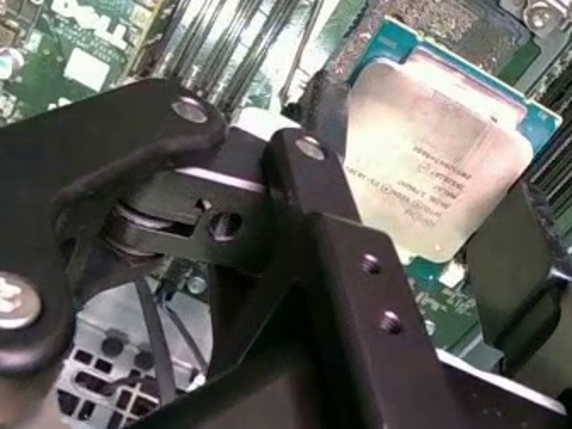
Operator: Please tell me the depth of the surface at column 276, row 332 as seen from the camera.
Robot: 3.8 inches
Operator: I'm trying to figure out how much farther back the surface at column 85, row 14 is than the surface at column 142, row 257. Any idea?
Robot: 5.0 inches
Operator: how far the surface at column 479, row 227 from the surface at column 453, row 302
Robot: 5.2 inches
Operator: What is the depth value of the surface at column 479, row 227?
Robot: 6.2 inches
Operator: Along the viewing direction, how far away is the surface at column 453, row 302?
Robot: 11.2 inches
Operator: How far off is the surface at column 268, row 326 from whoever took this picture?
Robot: 3.8 inches
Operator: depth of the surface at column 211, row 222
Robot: 4.3 inches
